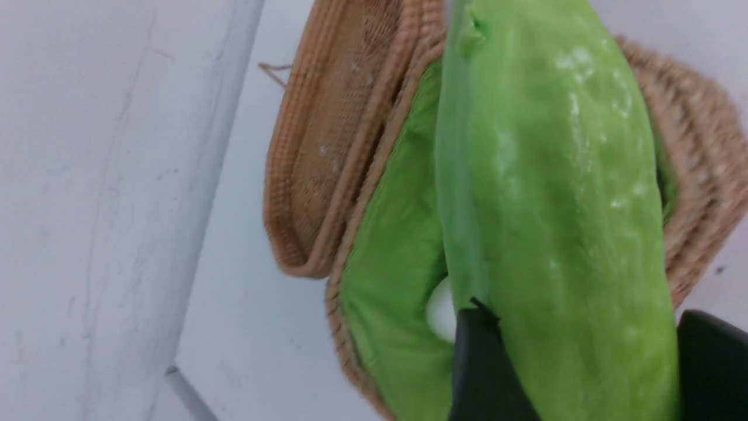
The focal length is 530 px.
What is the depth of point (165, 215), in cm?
63.0
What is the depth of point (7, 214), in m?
0.497
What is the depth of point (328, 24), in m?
0.429
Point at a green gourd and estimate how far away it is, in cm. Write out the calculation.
Pixel: (549, 208)
Edges: (441, 224), (660, 199)
Size in pixels = √((660 − 441)² + (224 − 199)²) = 220 px
Actual size ≈ 4.1 cm
Depth = focal length × actual size / size in pixels = 530 × 4.1 / 220 = 9.9 cm
